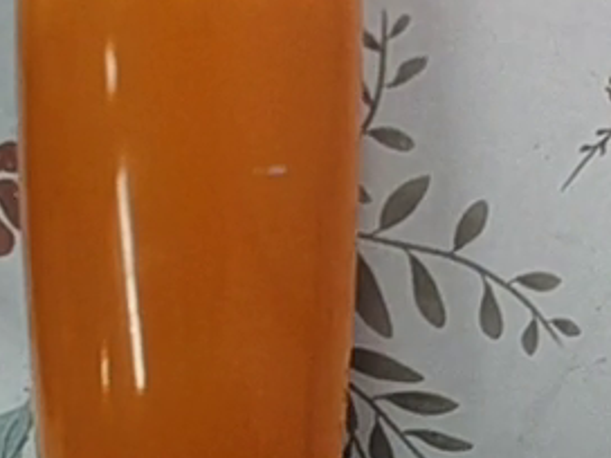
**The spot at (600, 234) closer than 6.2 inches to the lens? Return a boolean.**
true

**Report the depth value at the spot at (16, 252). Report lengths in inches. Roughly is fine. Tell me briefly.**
It's 4 inches away.

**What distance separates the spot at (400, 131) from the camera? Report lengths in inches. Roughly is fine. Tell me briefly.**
The spot at (400, 131) sits about 4 inches away.

